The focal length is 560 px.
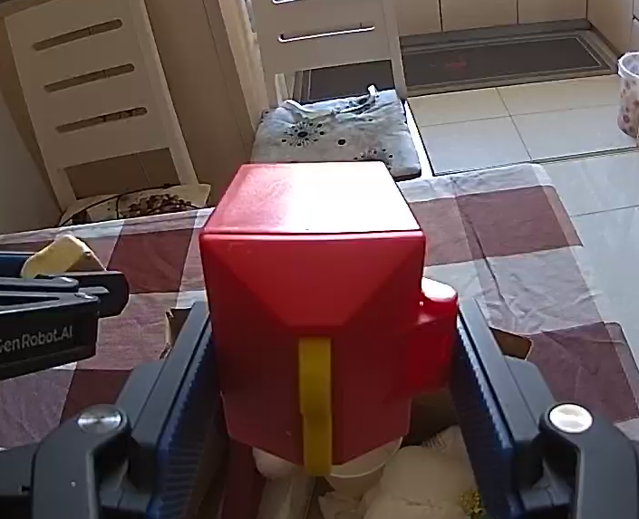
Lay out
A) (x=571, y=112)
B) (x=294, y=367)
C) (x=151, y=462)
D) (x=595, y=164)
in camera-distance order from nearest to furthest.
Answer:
(x=151, y=462) < (x=294, y=367) < (x=595, y=164) < (x=571, y=112)

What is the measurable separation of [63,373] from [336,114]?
39.41 inches

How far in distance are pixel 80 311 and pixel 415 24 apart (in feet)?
8.43

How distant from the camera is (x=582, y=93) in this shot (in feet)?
6.53

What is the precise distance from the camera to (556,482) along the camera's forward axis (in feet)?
0.24

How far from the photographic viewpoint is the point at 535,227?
56.6cm

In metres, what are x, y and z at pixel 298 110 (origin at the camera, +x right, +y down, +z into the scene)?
(-0.055, -0.382, 1.404)

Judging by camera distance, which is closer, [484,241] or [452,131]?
[484,241]

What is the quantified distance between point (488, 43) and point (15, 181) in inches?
82.97

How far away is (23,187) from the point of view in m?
1.39

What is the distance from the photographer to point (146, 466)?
0.08 metres

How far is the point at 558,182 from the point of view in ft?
5.44

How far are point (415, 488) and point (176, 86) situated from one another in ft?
3.75

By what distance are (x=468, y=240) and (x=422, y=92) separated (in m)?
1.77

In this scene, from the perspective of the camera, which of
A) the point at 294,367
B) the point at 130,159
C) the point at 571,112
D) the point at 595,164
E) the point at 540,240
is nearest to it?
the point at 294,367

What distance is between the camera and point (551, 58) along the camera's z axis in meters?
2.21

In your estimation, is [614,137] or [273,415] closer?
[273,415]

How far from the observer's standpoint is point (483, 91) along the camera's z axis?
6.957 feet

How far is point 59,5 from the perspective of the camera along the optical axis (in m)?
1.04

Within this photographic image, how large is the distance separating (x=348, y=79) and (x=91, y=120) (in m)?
0.83

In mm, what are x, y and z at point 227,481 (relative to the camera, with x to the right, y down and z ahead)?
(-63, 155, 362)

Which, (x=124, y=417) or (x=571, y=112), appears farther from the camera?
(x=571, y=112)

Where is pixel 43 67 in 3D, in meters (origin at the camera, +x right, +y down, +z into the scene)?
(-0.645, -0.419, 1.118)
